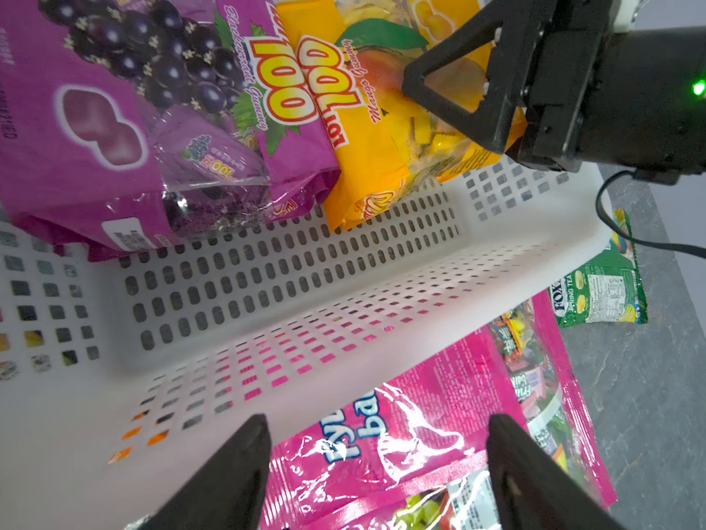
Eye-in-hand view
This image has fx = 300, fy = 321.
(1) Down or up: in the picture, where is the magenta bag at (137, 151) compared with the basket at (113, 365)?
Solution: Up.
(2) which way must the basket at (113, 365) travel sideways to end up centred in the photo?
Solution: Right.
(3) Is the magenta bag at (137, 151) to the left of the tool center point of the end effector? Write 1 for yes and 0 for no.
Solution: 1
